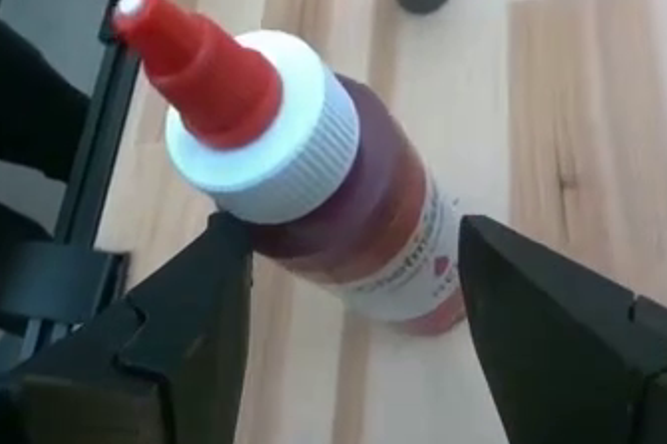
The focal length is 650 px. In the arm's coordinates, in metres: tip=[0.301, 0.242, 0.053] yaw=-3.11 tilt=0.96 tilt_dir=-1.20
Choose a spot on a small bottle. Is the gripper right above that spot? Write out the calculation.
Small bottle: at (285, 142)
Spot straight below the gripper: (358, 241)
Offset right in the image ≈ 0.000 m
Offset up in the image ≈ 0.005 m
Image right, in the arm's axes = (cos(yaw), sin(yaw)) = (cos(-3.11), sin(-3.11)) = (-1.000, -0.032)
Image up, in the arm's axes = (-sin(yaw), cos(yaw)) = (0.032, -1.000)
Move = offset right · image right + offset up · image up = 0.000 · (-1.000, -0.032) + 0.005 · (0.032, -1.000) = (0.000, -0.005) m
New position = tip + move = (0.301, 0.242) + (0.000, -0.005) = (0.301, 0.237) m
Distance to move = √(0.000² + (-0.005)²) = 0.005 m
Lined up (within 0.02 m)? 0.005 < 0.02, so yes
